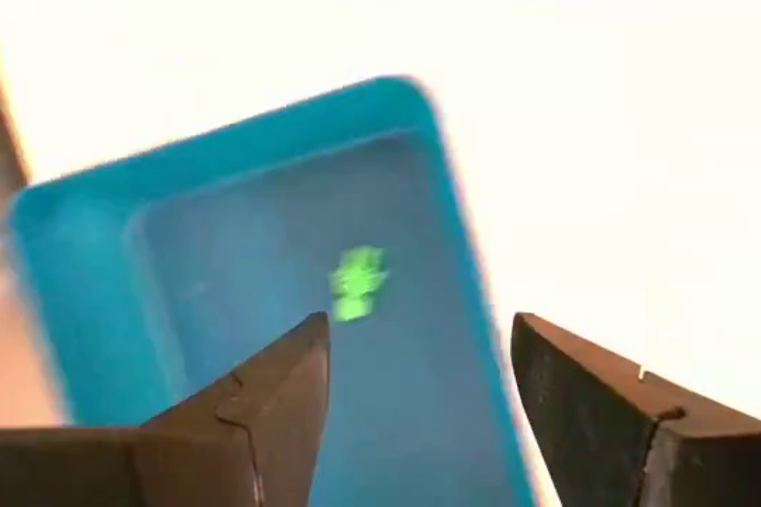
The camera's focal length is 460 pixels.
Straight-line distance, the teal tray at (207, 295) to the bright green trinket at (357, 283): 8.3 centimetres.
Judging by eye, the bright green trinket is 23.5 centimetres from the camera.
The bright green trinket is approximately 2.7 centimetres in width.
